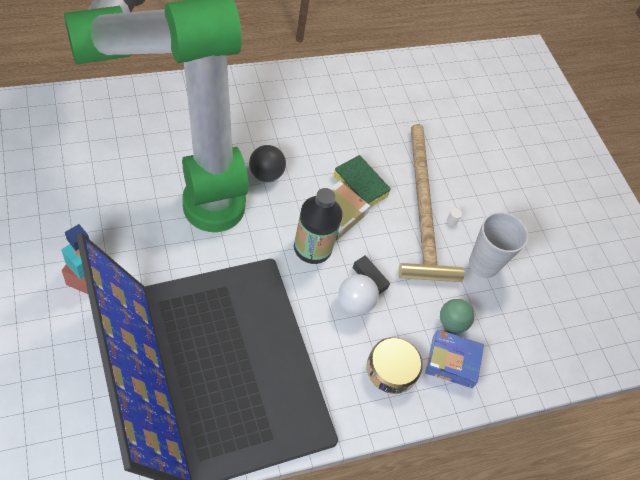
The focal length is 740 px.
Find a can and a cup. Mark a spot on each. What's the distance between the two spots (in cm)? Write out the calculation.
Can: pixel (394, 365), depth ≈ 114.6 cm
Cup: pixel (502, 237), depth ≈ 128.2 cm
Offset in the image plane ≈ 28.4 cm
Depth offset = 128.2 - 114.6 = 13.6 cm
Straight-line distance = sqrt(offset in the image plane^2 + depth offset^2) = sqrt(28.4^2 + 13.6^2) = 31.5 cm
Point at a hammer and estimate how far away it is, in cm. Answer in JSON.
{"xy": [426, 222], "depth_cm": 131.3}
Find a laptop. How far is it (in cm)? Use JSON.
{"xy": [205, 370], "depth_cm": 112.4}
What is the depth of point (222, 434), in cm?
107.5
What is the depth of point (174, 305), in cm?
117.3
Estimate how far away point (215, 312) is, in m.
1.176
